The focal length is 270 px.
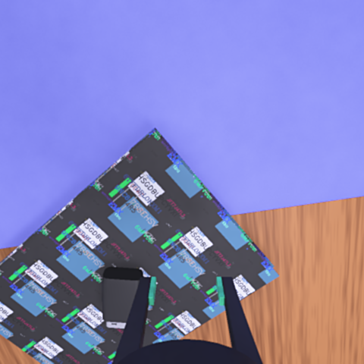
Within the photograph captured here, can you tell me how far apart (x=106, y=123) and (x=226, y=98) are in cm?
7.7

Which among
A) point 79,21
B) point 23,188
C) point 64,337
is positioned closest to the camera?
point 79,21

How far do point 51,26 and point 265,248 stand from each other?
20.2 centimetres

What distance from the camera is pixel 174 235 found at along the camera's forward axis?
0.186 meters

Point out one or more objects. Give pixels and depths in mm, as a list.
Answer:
- plug [118,294]: 185 mm
- book [121,232]: 185 mm

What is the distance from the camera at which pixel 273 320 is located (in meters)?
0.227

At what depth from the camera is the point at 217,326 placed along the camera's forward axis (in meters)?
0.229

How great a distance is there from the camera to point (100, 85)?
6.50 inches

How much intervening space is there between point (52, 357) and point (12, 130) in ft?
0.607

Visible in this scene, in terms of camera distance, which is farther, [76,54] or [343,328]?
[343,328]

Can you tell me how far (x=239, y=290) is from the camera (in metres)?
0.202

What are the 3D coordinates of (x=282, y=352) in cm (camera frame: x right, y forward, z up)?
(8.8, 23.9, -15.0)

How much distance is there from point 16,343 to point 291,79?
28.3cm

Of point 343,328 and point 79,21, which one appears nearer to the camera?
point 79,21

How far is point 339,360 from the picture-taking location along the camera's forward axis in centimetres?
24.3

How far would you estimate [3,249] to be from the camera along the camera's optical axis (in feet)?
0.660

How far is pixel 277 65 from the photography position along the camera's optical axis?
163 millimetres

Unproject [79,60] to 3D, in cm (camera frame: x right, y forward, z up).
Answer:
(-6.1, 16.0, 7.3)
